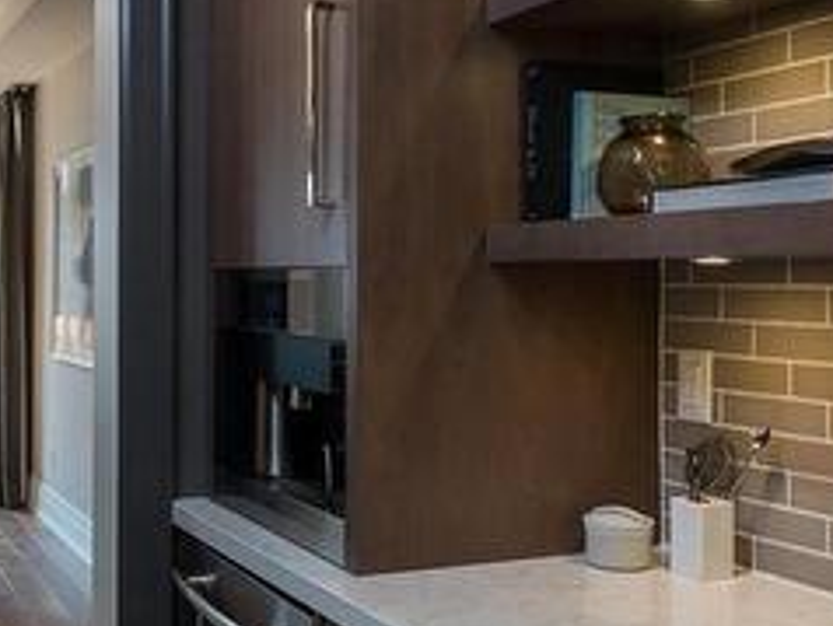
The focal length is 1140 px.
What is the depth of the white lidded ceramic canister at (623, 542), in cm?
169.6
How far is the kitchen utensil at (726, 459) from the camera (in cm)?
172.8
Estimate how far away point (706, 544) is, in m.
1.645
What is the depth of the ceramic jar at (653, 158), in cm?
167.5
